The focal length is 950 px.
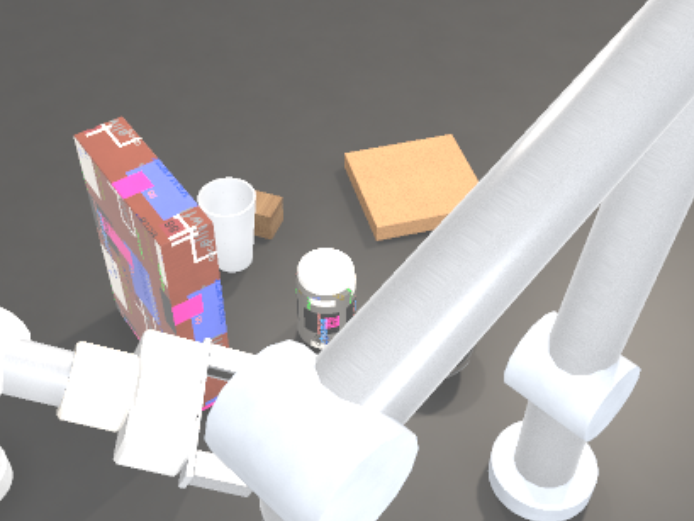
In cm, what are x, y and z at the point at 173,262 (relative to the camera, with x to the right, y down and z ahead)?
(-17.0, 0.2, 93.1)

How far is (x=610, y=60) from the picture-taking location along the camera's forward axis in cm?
62.6

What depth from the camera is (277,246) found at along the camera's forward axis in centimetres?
130.8

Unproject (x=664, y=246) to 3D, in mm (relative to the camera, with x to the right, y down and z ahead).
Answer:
(262, -11, 795)

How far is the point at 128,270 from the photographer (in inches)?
42.28

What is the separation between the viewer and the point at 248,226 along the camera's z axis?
1220 millimetres

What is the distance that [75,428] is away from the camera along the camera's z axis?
3.612 feet

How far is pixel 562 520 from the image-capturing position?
40.29 inches

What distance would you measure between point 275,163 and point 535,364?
645 mm

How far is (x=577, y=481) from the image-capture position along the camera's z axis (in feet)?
3.360

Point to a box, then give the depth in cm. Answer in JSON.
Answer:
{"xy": [409, 184], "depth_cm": 135.9}

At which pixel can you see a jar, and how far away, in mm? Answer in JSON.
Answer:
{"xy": [324, 296], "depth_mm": 1114}

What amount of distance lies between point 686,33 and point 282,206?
2.528 ft

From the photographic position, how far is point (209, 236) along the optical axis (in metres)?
0.939

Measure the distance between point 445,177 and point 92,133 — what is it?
0.543 m

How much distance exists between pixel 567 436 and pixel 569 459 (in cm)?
4.6

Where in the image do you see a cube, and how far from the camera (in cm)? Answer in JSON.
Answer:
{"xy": [267, 214], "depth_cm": 129.0}
